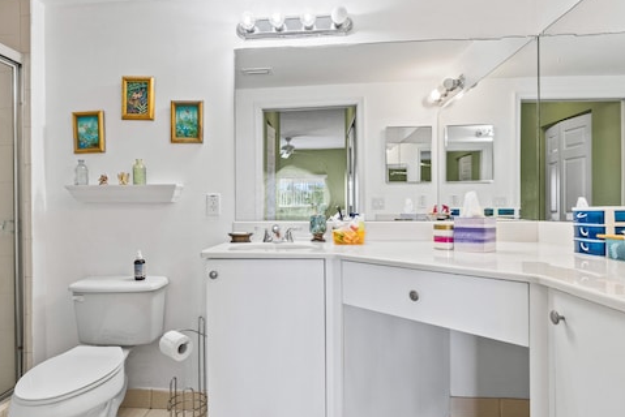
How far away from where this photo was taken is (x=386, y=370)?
1.58 meters

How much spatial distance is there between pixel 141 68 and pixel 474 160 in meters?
1.69

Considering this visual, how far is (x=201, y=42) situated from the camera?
1.98 m

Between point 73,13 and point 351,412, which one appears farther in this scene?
point 73,13

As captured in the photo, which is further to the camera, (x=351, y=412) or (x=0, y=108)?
(x=0, y=108)

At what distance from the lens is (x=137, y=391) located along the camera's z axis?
1.99 m

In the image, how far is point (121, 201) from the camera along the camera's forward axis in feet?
6.53

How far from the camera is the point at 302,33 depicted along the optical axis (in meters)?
1.95

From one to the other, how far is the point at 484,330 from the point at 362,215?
2.89 ft

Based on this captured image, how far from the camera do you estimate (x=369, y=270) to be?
1371 millimetres

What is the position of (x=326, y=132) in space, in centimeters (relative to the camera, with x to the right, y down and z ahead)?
(7, -37, 199)

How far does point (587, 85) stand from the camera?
1.56 meters

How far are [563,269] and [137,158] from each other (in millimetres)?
1825

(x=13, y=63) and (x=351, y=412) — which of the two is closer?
(x=351, y=412)

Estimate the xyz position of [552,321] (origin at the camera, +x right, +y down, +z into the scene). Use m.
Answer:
(0.53, 0.25, 0.93)

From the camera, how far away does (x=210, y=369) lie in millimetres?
1485

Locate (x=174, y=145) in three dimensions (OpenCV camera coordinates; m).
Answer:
(-0.70, -0.32, 1.99)

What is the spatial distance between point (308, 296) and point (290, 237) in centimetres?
43

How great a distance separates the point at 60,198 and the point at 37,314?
1.96 feet

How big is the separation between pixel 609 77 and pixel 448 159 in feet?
2.19

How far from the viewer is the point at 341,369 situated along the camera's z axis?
56.6 inches
